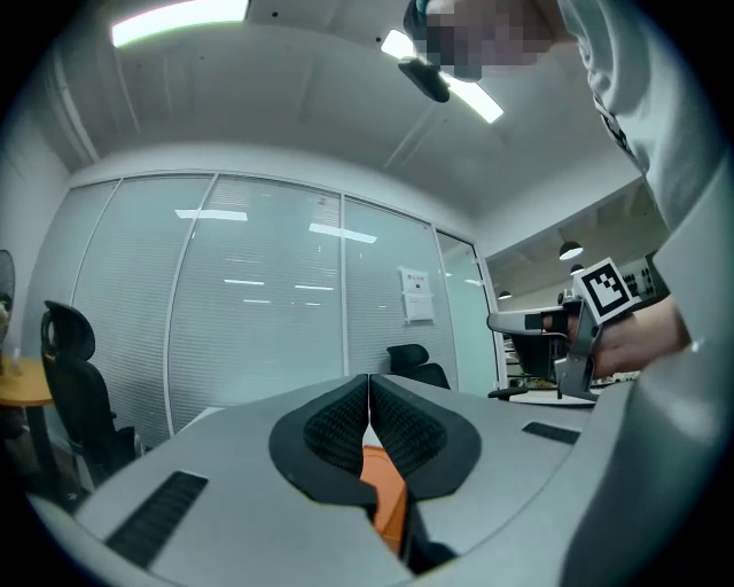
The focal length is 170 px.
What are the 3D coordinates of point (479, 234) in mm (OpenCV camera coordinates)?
(2081, -1071, 2862)

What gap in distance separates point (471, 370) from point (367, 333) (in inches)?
60.57

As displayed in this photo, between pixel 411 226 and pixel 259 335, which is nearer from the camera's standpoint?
pixel 259 335

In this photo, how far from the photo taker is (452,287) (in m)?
2.025

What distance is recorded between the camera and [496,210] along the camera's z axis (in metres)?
2.626

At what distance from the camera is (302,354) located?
1.058 meters

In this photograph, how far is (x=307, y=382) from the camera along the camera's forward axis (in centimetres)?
102.1

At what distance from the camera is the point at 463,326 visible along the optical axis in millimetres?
1950

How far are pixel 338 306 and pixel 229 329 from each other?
0.754m

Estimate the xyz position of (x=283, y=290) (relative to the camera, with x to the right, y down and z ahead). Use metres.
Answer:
(-0.589, -0.003, 1.121)

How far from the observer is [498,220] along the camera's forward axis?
2.593m

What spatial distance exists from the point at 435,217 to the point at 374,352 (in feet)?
6.515

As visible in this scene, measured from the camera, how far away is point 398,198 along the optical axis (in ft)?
6.456

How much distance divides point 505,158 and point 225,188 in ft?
13.440

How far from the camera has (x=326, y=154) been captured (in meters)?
1.666

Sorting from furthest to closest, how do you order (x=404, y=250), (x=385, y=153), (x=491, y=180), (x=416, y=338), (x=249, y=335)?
(x=491, y=180) > (x=385, y=153) > (x=404, y=250) > (x=416, y=338) > (x=249, y=335)

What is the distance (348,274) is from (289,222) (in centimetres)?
63.7

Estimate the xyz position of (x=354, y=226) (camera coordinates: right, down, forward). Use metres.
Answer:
(-0.135, -0.600, 1.542)

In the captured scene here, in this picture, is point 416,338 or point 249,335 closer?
point 249,335

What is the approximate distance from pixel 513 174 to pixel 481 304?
2533 millimetres

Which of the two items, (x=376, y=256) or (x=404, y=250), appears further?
(x=404, y=250)

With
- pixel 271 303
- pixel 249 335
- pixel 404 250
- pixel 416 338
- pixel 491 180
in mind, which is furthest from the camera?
pixel 491 180

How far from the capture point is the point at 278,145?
1415mm
